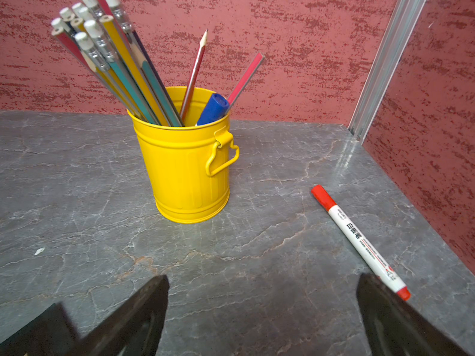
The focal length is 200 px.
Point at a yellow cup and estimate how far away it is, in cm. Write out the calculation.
Location: (184, 154)
Edges: (147, 170), (234, 144)
Size in pixels = √((234 − 147)² + (170 − 144)²) = 91 px
Actual size ≈ 8.8 cm
Distance = focal length × actual size / size in pixels = 200 × 8.8 / 91 = 19.3 cm
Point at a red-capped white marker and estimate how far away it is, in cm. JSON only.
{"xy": [373, 257], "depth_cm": 21.0}
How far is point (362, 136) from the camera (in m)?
0.498
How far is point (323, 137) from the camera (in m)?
0.422
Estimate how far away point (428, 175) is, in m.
0.345
